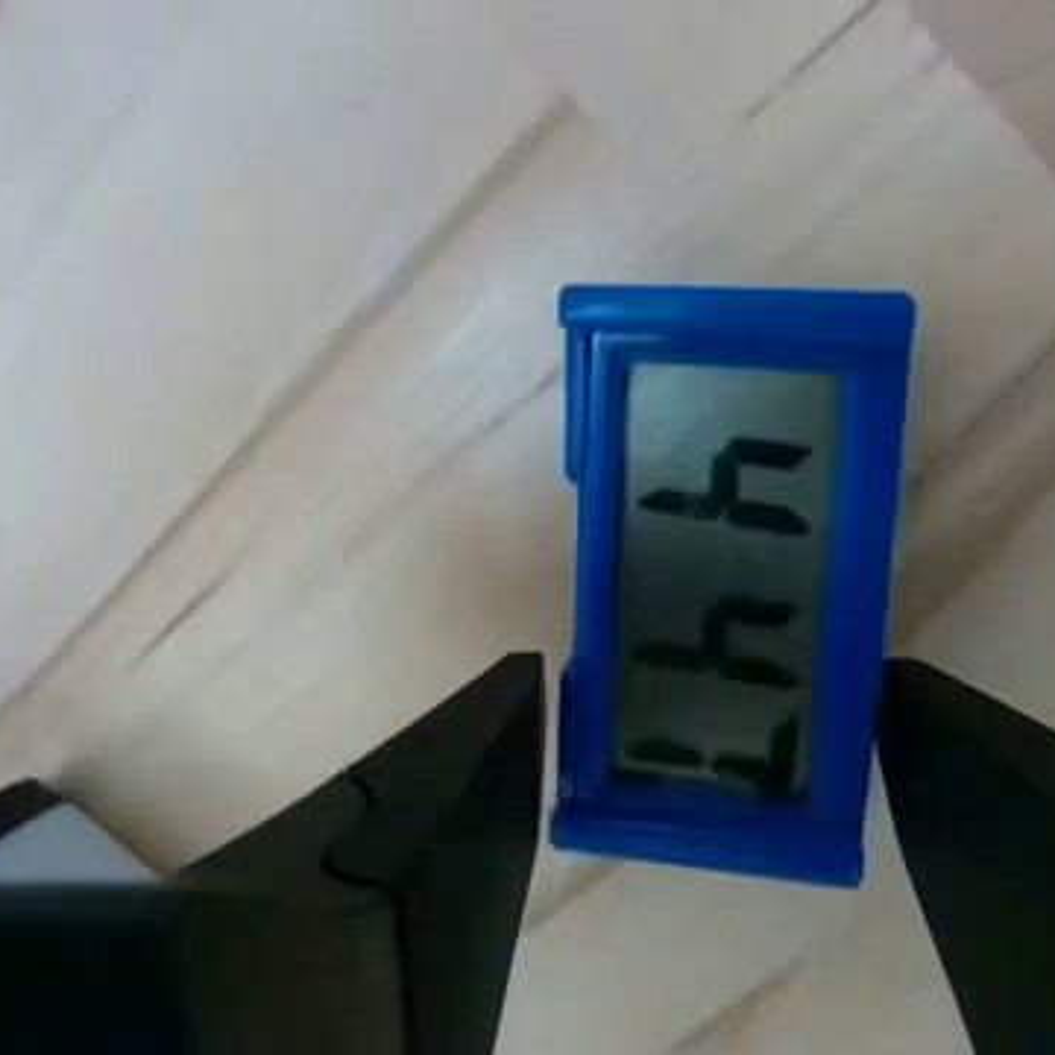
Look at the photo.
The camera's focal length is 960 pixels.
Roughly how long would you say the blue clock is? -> 5.9 centimeters.
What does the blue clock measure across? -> 3.1 centimeters.
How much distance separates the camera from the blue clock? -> 9.5 centimeters.
